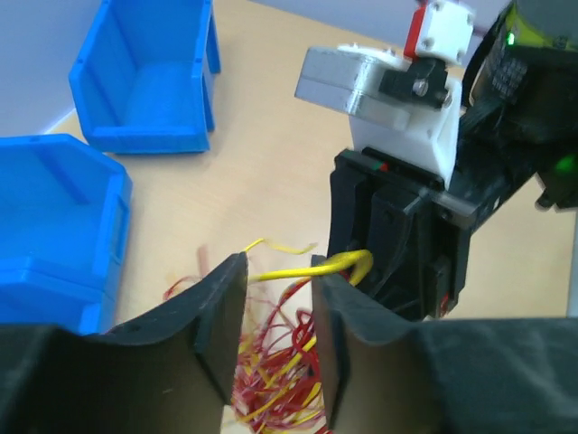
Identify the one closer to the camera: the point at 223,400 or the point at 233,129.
the point at 223,400
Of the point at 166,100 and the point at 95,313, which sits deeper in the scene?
the point at 166,100
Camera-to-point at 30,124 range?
48.9 centimetres
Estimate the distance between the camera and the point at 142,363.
5.1 centimetres
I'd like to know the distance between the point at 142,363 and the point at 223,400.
6.6 centimetres
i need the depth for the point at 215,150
49.5 centimetres
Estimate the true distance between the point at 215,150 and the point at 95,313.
26.4 centimetres
